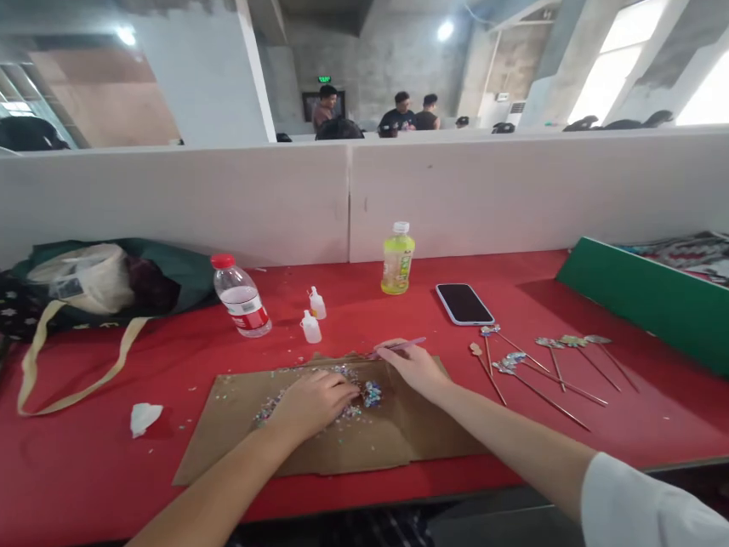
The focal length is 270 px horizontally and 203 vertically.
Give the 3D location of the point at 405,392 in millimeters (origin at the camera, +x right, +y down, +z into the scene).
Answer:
(61, 238, 396)

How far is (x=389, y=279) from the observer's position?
62.4cm

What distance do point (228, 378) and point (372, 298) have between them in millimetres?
367

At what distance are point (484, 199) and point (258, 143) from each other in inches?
56.13

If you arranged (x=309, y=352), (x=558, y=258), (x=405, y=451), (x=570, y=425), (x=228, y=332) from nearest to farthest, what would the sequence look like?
(x=405, y=451)
(x=570, y=425)
(x=309, y=352)
(x=228, y=332)
(x=558, y=258)

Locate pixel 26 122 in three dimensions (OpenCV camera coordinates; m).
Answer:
(-1.086, -0.639, 0.858)

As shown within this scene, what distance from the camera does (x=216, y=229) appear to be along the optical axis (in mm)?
678

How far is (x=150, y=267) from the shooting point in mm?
539

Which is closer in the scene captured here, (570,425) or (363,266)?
(570,425)

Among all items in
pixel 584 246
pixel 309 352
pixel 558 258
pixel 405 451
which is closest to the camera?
pixel 405 451

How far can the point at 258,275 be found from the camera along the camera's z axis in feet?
2.53

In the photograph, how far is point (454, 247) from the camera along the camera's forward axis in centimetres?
80.1

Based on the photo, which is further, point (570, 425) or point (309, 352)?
point (309, 352)

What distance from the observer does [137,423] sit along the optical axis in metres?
0.33

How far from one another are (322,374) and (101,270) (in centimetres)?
52.6

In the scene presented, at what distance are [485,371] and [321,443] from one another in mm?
286

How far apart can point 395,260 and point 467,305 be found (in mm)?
206

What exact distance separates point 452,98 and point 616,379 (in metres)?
7.23

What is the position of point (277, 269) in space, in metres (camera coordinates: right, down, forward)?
(-0.261, -0.013, 0.799)

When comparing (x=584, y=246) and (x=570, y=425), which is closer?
(x=570, y=425)

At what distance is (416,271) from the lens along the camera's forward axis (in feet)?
2.47

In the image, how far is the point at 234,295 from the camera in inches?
17.76

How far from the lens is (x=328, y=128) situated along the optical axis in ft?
3.23
